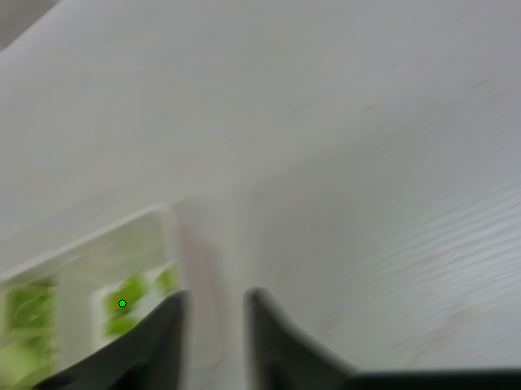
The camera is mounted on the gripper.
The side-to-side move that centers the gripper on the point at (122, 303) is 3 inches to the left.
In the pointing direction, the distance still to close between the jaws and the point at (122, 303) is 3 inches.
